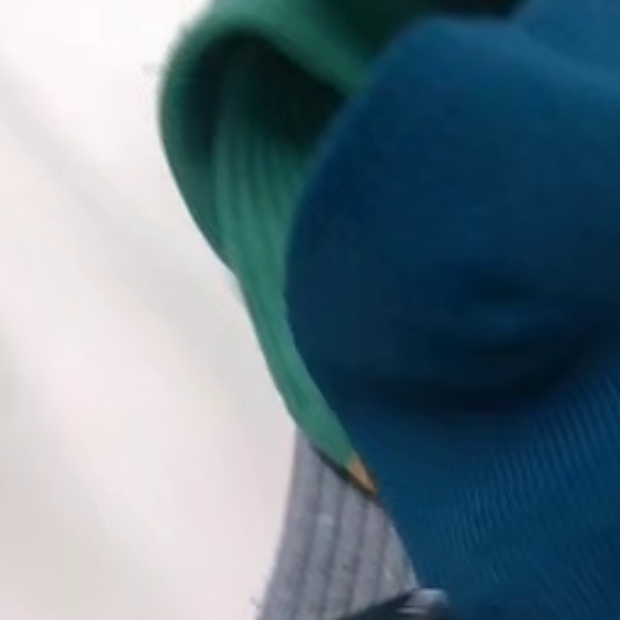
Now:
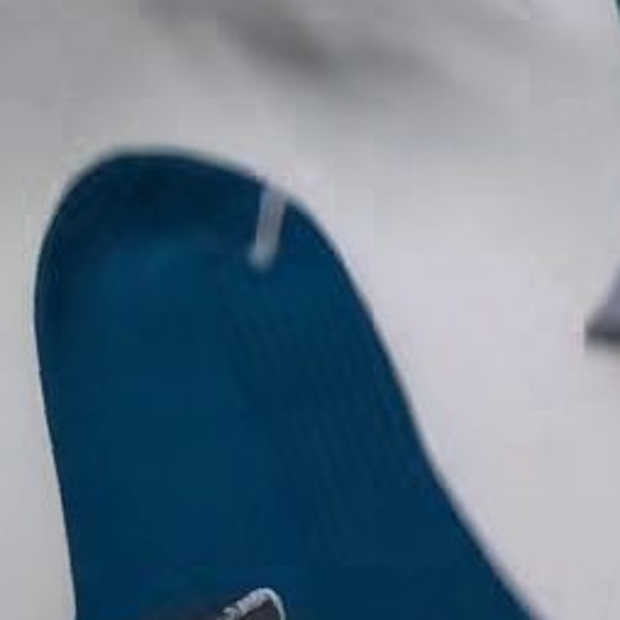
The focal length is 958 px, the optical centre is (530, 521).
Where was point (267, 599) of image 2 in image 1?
on the gripper
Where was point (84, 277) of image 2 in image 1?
out of view
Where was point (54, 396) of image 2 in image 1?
out of view
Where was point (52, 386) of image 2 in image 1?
out of view
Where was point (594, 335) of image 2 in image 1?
out of view
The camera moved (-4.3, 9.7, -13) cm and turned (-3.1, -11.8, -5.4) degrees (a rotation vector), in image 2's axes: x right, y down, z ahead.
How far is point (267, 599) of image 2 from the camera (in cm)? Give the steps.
Same point in image 1: it moves with the camera, so can't triangulate
Depth ~ 10.1 cm
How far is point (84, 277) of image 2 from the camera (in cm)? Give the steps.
Same point in image 1: out of view, so can't triangulate
Depth ~ 23.7 cm
